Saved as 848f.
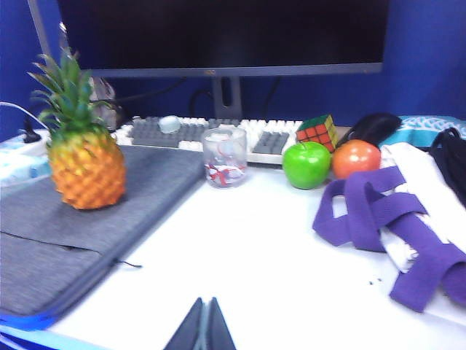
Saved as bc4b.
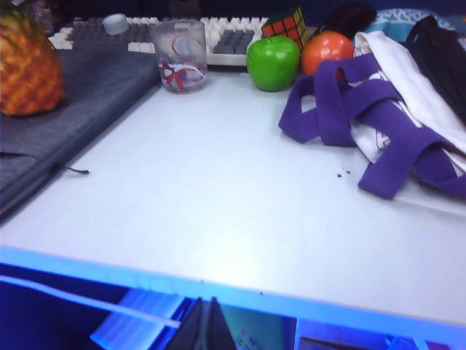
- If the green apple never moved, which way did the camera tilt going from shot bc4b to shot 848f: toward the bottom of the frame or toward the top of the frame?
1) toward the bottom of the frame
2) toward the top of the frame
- 2
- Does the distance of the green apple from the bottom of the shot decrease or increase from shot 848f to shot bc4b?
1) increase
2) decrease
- 1
